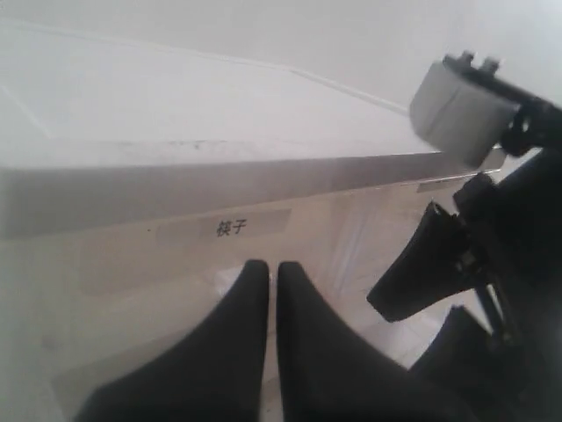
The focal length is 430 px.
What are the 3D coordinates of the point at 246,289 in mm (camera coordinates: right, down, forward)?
(-7, 22, 96)

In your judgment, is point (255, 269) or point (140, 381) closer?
point (140, 381)

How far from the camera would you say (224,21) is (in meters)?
0.514

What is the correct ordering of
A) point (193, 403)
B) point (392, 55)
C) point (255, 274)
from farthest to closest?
point (392, 55) → point (255, 274) → point (193, 403)

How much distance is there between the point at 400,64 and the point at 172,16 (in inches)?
16.20

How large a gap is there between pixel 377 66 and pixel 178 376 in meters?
0.700

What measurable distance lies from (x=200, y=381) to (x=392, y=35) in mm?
713

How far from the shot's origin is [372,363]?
6.8 centimetres

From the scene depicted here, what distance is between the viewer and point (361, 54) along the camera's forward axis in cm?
66.6

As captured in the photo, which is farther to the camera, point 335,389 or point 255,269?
point 255,269

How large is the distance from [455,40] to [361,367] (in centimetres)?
84.6

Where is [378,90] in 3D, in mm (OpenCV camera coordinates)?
(165, -170, 727)

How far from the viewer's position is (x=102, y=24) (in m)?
0.442

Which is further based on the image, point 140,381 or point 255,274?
point 255,274

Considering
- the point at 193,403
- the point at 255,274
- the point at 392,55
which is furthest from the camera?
the point at 392,55

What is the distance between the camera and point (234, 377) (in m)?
0.061

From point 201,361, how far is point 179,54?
44.5cm

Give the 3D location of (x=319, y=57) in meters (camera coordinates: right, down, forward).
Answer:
(0.057, -0.192, 0.622)

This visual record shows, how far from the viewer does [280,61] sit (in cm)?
58.6

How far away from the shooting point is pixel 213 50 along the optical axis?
1.714 feet

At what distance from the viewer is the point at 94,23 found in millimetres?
437

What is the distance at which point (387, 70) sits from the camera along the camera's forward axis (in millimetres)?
720
